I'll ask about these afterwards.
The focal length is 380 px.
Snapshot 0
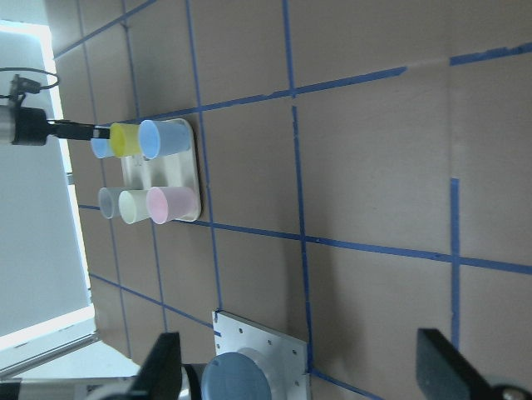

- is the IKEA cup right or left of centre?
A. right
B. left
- B
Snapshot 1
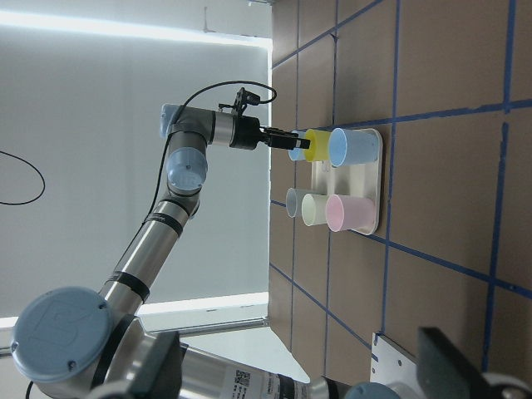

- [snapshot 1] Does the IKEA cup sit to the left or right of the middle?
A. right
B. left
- A
